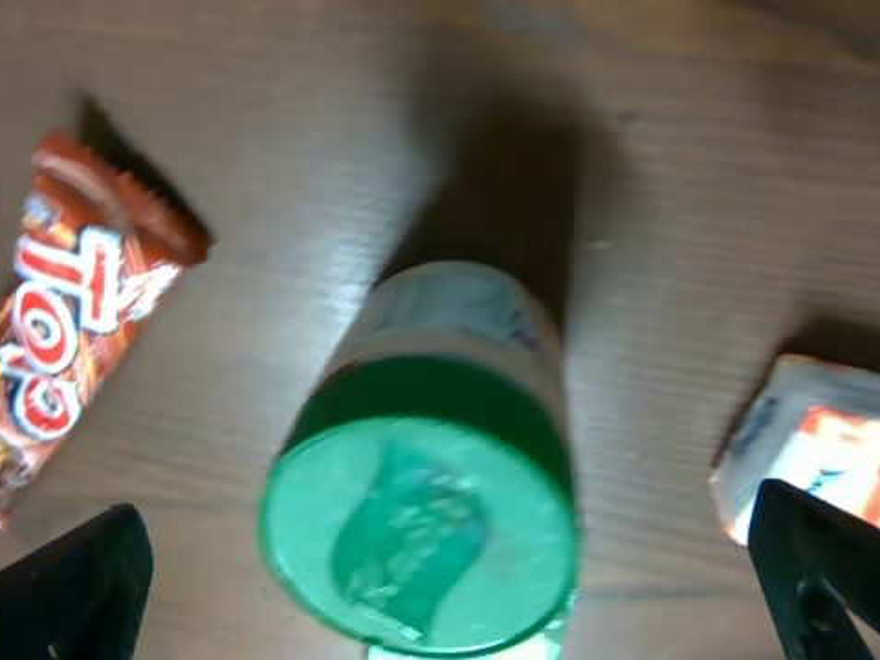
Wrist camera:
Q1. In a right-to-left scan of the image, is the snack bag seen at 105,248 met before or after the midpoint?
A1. after

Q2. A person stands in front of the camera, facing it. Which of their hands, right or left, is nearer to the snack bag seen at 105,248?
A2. right

